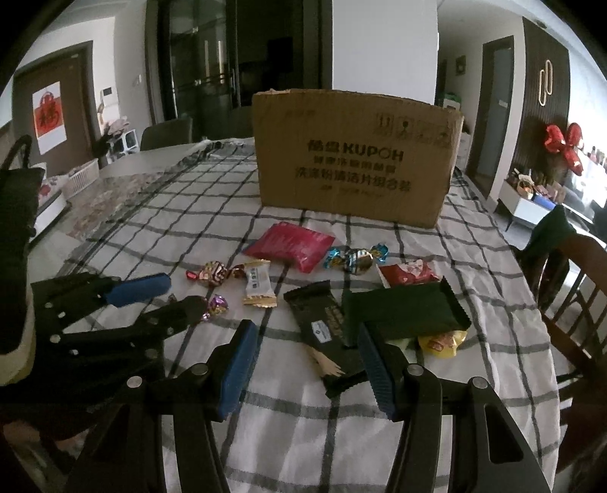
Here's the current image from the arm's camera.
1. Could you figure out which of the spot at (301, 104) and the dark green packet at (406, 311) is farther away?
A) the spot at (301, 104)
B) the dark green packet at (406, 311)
A)
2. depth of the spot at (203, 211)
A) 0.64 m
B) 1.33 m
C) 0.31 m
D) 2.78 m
C)
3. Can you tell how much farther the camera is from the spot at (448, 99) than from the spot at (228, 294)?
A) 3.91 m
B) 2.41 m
B)
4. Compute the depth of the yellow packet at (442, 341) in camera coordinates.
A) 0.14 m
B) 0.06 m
A)
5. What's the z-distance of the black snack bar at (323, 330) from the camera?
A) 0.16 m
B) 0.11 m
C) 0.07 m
A)
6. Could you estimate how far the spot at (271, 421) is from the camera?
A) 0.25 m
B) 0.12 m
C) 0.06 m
B)
